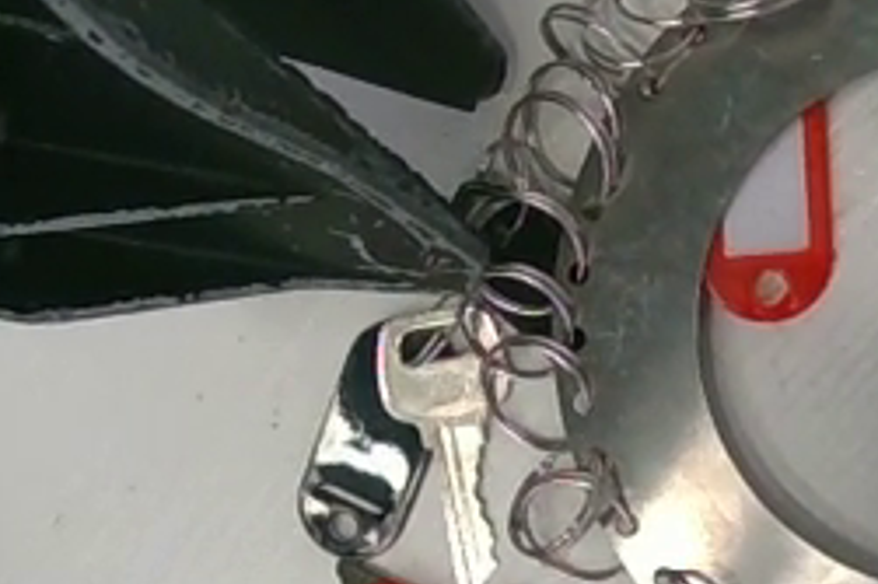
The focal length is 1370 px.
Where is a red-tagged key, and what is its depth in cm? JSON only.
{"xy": [774, 257], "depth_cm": 23.3}
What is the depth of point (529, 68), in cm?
24.8
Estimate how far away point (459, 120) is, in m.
0.254
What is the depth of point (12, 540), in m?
0.300
